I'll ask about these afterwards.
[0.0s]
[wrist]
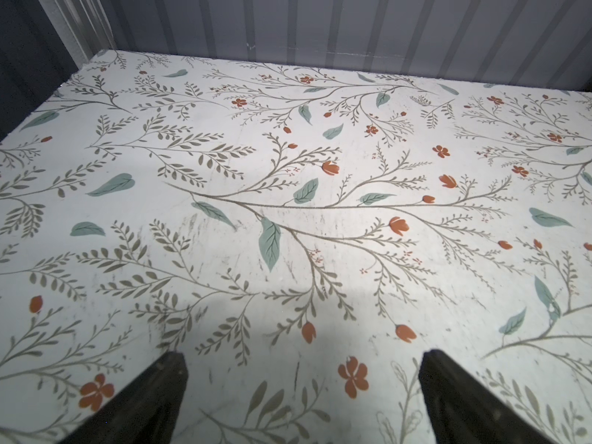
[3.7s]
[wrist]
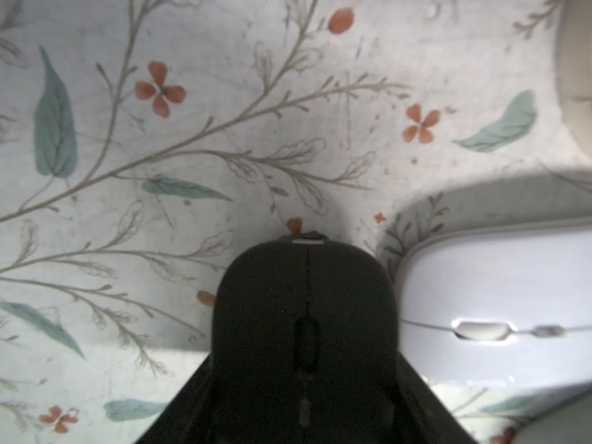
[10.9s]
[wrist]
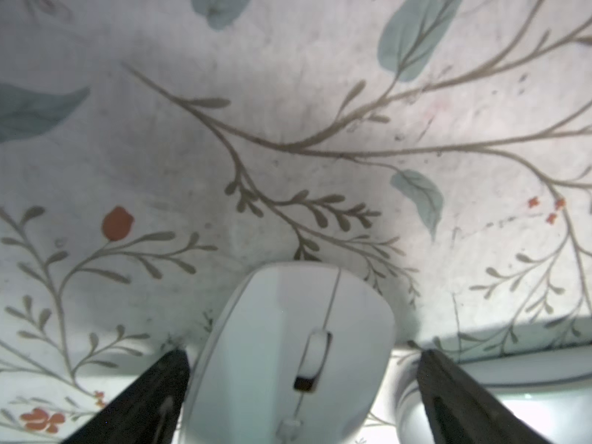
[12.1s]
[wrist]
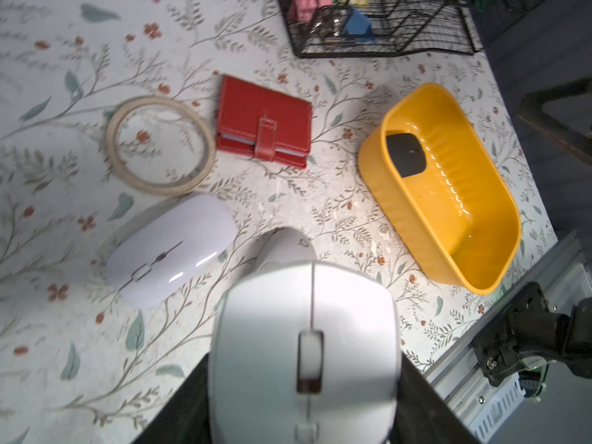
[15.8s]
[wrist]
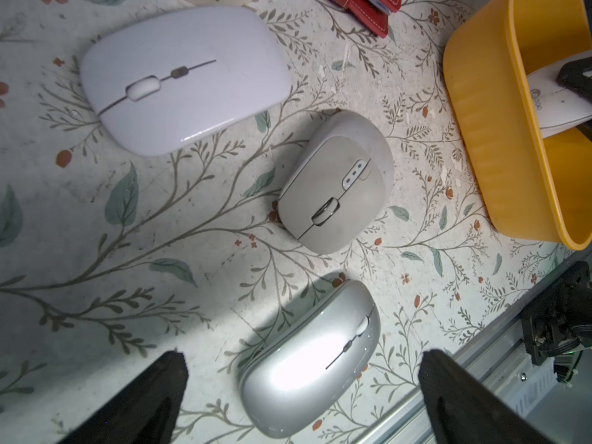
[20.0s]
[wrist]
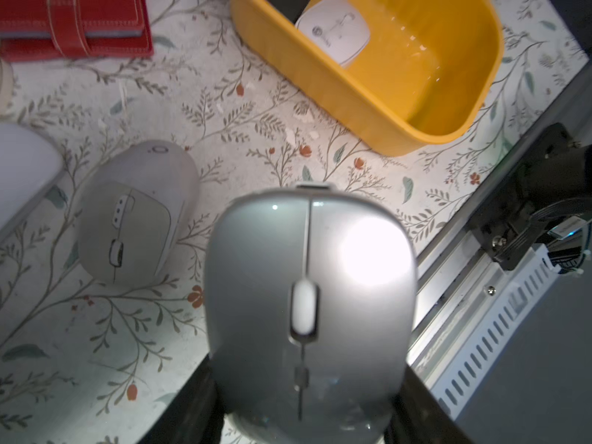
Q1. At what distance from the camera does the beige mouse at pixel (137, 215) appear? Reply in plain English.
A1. The camera is separated from the beige mouse at pixel (137, 215) by 16.7 centimeters.

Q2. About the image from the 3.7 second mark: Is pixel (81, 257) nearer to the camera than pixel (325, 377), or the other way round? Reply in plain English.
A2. Comparing pixel (325, 377) with pixel (81, 257), the nearer to the camera is pixel (325, 377).

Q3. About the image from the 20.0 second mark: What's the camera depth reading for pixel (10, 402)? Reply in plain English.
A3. Pixel (10, 402) lies at roughly 17.1 centimeters from the camera.

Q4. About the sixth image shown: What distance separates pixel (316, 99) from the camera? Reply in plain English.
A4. Judging by eye, pixel (316, 99) is 23.3 centimeters from the camera.

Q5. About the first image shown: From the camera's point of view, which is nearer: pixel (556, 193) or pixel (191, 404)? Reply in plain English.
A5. Of pixel (556, 193) and pixel (191, 404), the shallower in depth is pixel (191, 404).

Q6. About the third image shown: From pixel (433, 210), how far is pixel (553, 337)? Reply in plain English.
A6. The 3D distance between pixel (433, 210) and pixel (553, 337) comes to 8.8 centimeters.

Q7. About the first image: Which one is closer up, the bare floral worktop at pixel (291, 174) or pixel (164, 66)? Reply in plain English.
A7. Checking the bare floral worktop at pixel (291, 174) against pixel (164, 66), the one with less depth is the bare floral worktop at pixel (291, 174).

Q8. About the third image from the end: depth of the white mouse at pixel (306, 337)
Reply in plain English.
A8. The distance from the camera to the white mouse at pixel (306, 337) comes out to 6.8 centimeters.

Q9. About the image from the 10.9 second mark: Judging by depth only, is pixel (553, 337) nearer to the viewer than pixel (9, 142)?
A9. No.

